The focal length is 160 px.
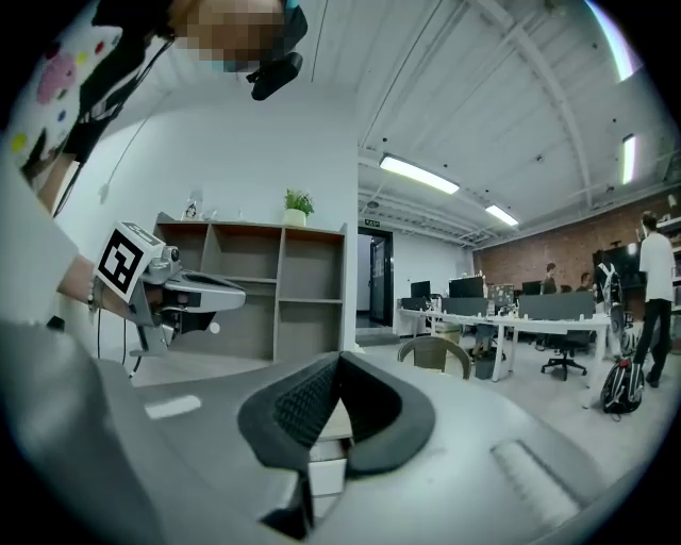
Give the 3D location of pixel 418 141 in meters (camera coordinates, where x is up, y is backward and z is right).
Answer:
(1.572, -1.516, 0.946)

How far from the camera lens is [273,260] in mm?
695

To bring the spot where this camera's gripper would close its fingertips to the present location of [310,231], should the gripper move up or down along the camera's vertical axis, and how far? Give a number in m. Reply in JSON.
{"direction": "up", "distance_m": 0.215}

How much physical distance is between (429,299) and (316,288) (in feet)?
8.624

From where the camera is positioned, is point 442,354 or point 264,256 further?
point 442,354

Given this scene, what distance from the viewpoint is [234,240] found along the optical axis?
665mm

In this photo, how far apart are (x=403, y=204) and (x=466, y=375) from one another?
274.0 cm

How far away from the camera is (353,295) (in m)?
0.761

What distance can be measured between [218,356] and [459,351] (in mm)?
1538

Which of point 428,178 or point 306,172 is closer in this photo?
point 306,172

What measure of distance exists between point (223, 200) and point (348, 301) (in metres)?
0.799

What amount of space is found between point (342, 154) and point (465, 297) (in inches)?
90.19

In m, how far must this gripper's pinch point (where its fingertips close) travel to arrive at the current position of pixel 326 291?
0.632

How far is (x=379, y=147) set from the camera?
1.735m

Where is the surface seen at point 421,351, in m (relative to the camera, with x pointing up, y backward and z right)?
(-0.661, -1.178, 0.679)

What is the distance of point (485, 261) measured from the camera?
11.693ft

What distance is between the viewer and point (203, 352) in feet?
1.867

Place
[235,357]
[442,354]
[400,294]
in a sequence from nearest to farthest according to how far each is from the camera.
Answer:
1. [235,357]
2. [442,354]
3. [400,294]

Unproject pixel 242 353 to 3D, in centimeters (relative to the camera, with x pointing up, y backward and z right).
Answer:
(-36.5, -61.1, -43.4)

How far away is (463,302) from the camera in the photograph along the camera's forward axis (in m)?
1.885

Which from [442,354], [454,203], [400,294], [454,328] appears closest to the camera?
[442,354]

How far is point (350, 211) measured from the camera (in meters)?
0.816

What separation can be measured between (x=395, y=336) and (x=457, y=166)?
10.885 feet

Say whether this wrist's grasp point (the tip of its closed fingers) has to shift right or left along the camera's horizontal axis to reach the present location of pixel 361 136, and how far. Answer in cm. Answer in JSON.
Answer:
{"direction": "right", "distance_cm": 26.4}

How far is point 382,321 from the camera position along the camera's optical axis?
3.730 metres

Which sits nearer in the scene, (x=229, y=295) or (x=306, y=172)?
(x=229, y=295)

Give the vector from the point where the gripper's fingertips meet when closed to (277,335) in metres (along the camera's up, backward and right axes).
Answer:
(-0.188, -0.459, -0.229)
